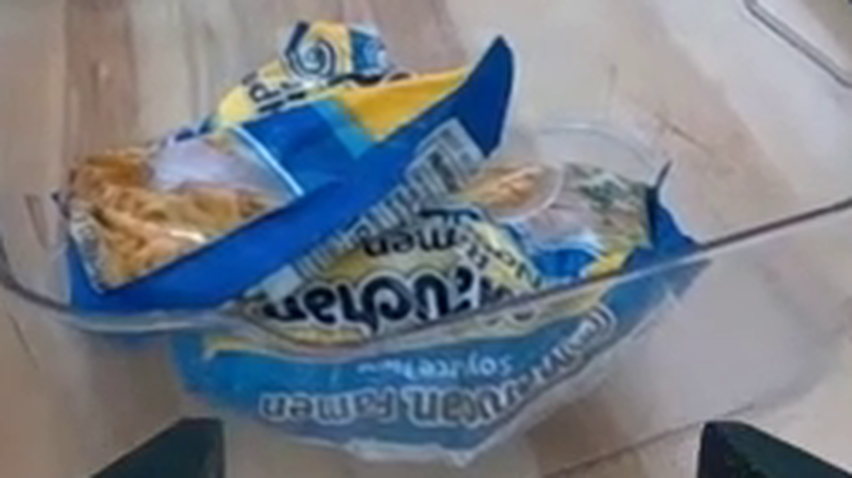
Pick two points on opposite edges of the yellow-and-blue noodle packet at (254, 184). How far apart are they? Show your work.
Actual size ≈ 10.7 cm
Endpoints: (71, 297), (438, 72)
Apparent size = sqrt((438 - 71)^2 + (297 - 72)^2) = 430 px
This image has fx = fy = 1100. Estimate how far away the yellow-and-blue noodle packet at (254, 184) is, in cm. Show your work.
Distance from the camera = focal length * actual size / apparent size = 1100 * 10.7 / 430 = 27.4 cm
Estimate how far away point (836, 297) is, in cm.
37.6
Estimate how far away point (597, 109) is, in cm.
45.9
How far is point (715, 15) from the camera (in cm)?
52.4
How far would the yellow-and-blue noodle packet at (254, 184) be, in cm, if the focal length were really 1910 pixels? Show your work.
Distance from the camera = focal length * actual size / apparent size = 1910 * 10.7 / 430 = 47.5 cm
